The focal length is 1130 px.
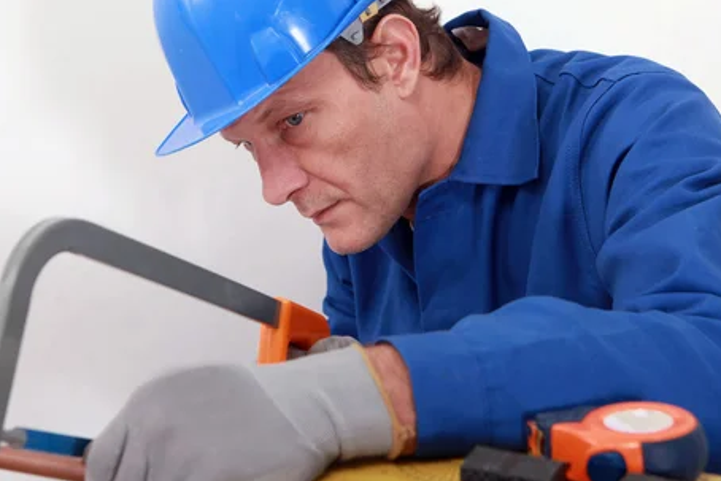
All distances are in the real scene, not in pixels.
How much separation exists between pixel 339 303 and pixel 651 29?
0.59 meters

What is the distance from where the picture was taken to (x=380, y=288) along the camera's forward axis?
1497 millimetres

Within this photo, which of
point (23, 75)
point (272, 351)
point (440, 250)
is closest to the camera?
point (272, 351)

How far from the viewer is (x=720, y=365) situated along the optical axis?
2.67 ft

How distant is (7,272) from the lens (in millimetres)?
705

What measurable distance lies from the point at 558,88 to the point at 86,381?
84cm

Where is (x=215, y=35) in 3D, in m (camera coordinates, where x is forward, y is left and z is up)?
(1.06, 0.14, 0.19)

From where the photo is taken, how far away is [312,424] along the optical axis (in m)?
0.75

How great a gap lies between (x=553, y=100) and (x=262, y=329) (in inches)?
16.9

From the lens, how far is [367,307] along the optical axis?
1.52 meters

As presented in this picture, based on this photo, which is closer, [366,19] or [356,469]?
[356,469]

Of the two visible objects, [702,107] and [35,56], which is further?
[35,56]

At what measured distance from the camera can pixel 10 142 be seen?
1568 mm

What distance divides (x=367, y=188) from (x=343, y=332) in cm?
42

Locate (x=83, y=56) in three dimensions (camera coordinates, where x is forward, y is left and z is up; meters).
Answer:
(1.58, 0.39, 0.26)

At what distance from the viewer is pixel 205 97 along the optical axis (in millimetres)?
1105

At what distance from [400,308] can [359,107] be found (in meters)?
0.35

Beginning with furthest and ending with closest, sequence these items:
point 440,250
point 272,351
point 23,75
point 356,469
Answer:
point 23,75
point 440,250
point 272,351
point 356,469

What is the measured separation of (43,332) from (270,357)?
69cm

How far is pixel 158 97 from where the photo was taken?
165cm

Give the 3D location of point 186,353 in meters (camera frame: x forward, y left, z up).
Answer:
(1.72, 0.26, -0.17)

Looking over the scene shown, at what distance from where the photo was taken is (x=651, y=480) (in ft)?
2.23

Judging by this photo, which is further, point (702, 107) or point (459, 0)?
point (459, 0)
